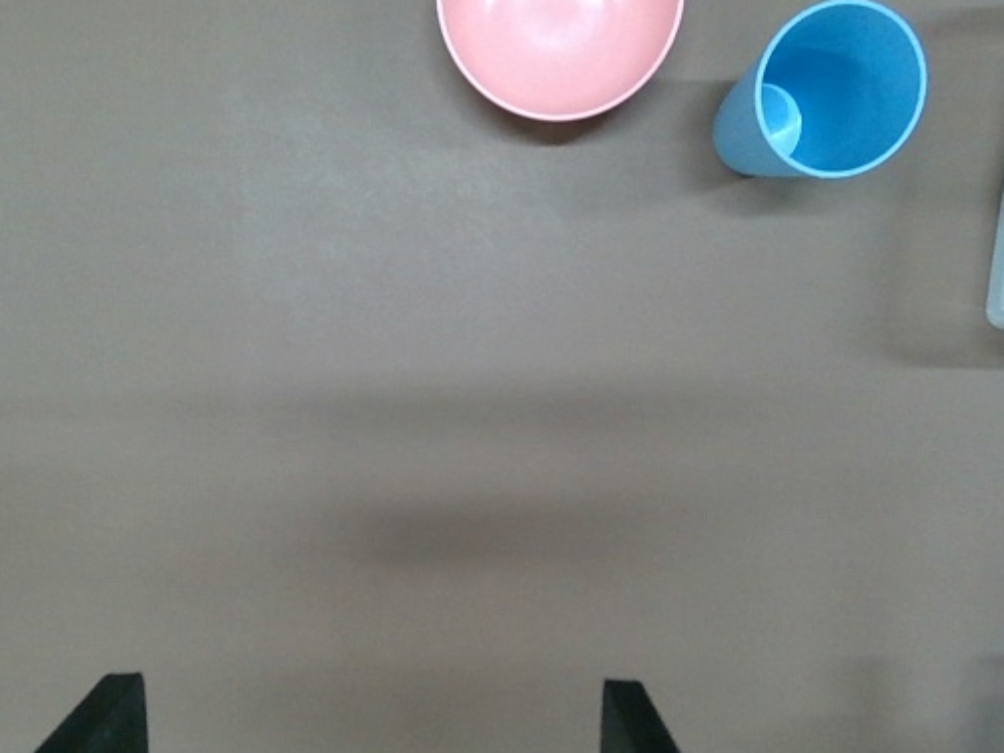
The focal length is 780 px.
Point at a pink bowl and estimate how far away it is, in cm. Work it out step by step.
Pixel: (558, 19)
Endpoints: (441, 25), (678, 25)
Apparent size = 678 - 441 = 237 px
True size ≈ 13.1 cm
Distance = focal length · true size / apparent size = 780 · 13.1 / 237 = 43.1 cm
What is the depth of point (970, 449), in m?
0.514
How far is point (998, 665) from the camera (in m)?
0.539
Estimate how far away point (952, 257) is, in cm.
49.4
